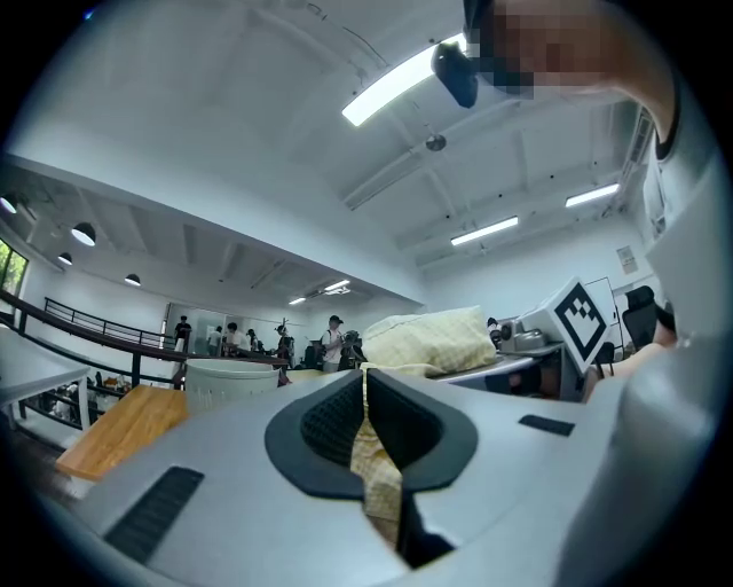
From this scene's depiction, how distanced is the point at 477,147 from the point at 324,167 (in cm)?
215.3

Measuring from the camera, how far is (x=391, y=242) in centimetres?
349.1

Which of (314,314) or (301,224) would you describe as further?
(314,314)

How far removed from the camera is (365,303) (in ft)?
17.349

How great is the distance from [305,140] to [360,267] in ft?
6.388

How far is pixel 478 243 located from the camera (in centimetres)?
334.8

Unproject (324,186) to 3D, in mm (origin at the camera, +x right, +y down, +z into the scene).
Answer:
(-628, -1595, 2389)

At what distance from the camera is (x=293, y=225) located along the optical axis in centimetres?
190.4

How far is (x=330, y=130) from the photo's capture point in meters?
1.672

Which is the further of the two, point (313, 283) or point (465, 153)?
point (313, 283)

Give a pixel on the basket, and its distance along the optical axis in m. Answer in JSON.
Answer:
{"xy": [229, 376], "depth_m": 0.407}

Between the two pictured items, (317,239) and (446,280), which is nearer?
(317,239)

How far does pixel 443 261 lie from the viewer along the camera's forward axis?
4001 mm

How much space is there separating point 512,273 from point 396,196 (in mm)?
3023

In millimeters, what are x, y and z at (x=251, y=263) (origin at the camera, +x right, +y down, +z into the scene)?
(-3349, -789, 4512)

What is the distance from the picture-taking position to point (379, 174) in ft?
7.127

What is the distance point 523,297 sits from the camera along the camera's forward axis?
2.949 meters

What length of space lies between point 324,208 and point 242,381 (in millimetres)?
2403
